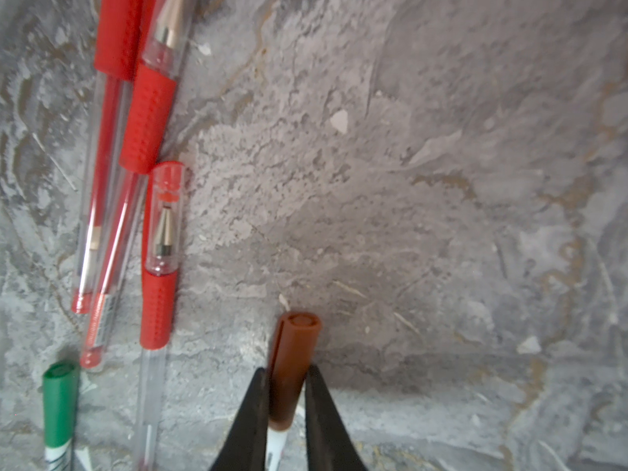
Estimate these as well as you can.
Question: What is the distance between the camera and the green marker cap @ <59, 401> (cm)?
Answer: About 10.6cm from the camera.

Question: Camera distance of pixel <382, 450> (cm)?
Answer: That's 10.3cm.

Question: is pixel <42, 302> closer than 7cm to the camera
Write 1 for yes and 0 for no.
Answer: 0

Question: Give the 3D distance separating pixel <328, 361> and the green marker cap @ <59, 401>. (in cm)
Answer: Close to 12.2cm.

Question: Guess how far pixel <375, 435> is from the lens. (in cm)
Answer: The depth is 10.2cm.

Question: Where along the depth axis is pixel <328, 361>, counting from the camera (cm)?
Answer: It's 9.7cm away.

Question: Guess how far pixel <570, 230> is from the lens. (in cm)
Answer: I'd say 8.0cm.

Question: Tell me the distance from the viewpoint to pixel <375, 148>. (in cm)
Answer: About 7.9cm from the camera.

